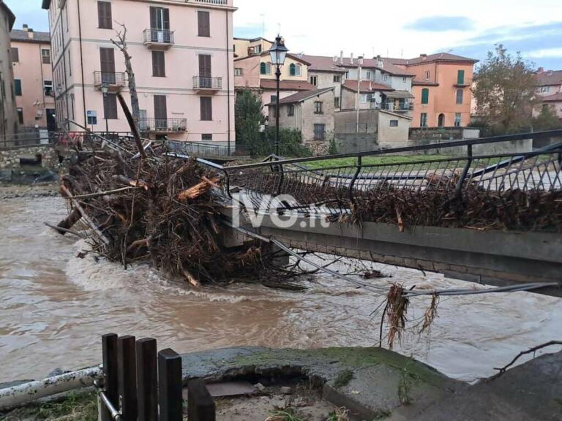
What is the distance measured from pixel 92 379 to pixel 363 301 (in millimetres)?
6599

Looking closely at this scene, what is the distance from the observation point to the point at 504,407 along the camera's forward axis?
379 centimetres

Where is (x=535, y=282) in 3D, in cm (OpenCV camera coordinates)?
(240, 67, 452)

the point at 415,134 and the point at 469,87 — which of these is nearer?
the point at 415,134

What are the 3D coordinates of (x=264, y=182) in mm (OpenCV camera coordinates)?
(-328, -573, 9750)

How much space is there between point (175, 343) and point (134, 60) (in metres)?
34.2

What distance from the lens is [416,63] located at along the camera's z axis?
64562 mm

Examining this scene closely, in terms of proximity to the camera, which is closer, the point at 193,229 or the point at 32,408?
the point at 32,408

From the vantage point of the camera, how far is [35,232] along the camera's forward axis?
16328mm

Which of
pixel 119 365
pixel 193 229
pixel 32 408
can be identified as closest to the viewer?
pixel 119 365

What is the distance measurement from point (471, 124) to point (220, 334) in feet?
179

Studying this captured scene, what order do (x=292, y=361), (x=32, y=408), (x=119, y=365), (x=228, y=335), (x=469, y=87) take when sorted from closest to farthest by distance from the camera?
(x=119, y=365), (x=32, y=408), (x=292, y=361), (x=228, y=335), (x=469, y=87)

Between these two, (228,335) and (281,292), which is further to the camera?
(281,292)

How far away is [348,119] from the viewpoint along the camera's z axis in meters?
45.9

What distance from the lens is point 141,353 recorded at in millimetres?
2594

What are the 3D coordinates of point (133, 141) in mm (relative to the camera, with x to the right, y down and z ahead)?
(-5153, -2419, 16750)

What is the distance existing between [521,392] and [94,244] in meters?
10.6

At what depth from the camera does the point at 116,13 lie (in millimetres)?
36375

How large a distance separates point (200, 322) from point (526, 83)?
48.4 m

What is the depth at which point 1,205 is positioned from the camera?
2306 centimetres

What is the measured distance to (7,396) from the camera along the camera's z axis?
3.61 meters

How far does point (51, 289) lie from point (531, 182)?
30.9 ft

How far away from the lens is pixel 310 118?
1663 inches
